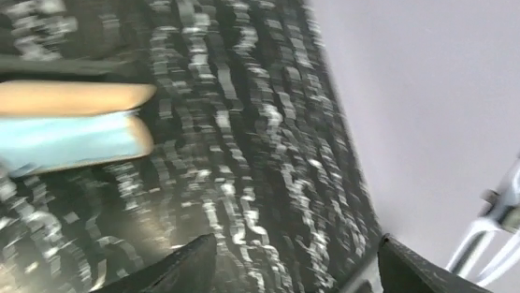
Prompt: am i left of the light-blue cloth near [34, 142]
Response: No

Prompt: how far forward must the claw go to be level with the light-blue cloth
Measure in cm. Roughly is fine. Reply in plain English.
Response: Roughly 18 centimeters ahead of the tips.

